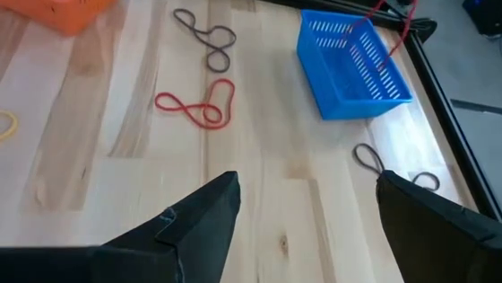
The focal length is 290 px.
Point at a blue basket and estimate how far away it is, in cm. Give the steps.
Position in the image: (357, 90)
Opposite edges: (330, 13), (370, 117)
Apparent size = √((370 - 330)² + (117 - 13)²) = 111 px
Real size ≈ 15.5 cm
Depth = focal length × real size / apparent size = 290 × 15.5 / 111 = 40.5 cm
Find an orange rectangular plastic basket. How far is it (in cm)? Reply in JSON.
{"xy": [66, 13], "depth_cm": 28.3}
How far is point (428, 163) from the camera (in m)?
0.396
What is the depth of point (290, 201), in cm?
30.2
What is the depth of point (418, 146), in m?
0.406
